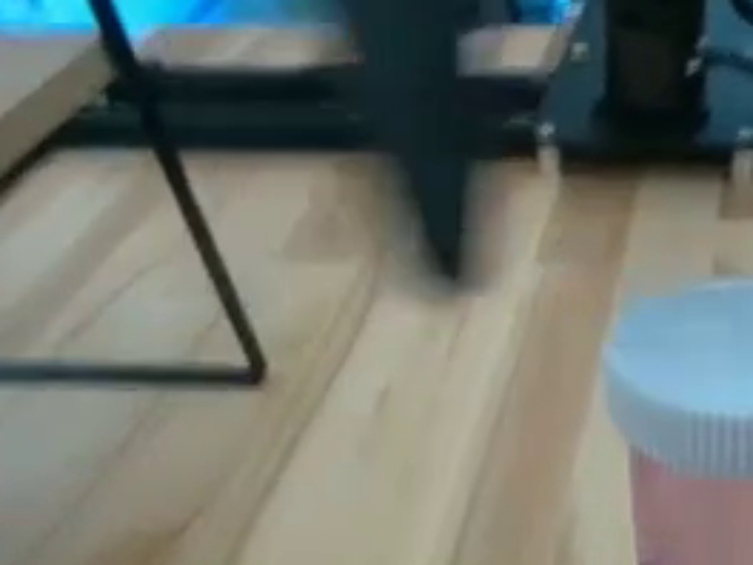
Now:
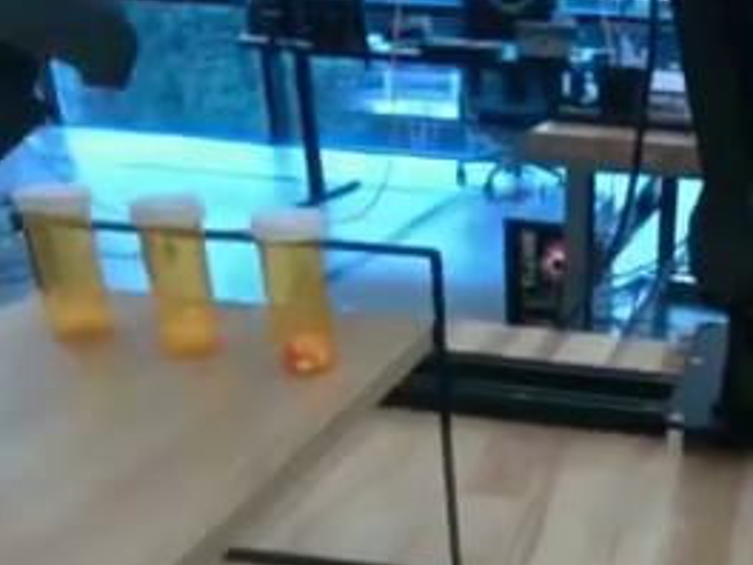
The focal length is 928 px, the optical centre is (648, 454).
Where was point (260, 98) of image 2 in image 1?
out of view
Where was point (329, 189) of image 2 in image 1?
out of view
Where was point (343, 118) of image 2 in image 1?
out of view
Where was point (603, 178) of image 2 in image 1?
out of view
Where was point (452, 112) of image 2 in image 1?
out of view
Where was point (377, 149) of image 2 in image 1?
out of view
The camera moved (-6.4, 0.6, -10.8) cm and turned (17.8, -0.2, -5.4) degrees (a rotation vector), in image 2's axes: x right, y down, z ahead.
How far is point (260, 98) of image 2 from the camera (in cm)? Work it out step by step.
Same point in image 1: out of view, so can't triangulate
Estimated depth ≈ 434.8 cm
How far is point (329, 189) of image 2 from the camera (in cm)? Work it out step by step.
Same point in image 1: out of view, so can't triangulate
Estimated depth ≈ 413.0 cm
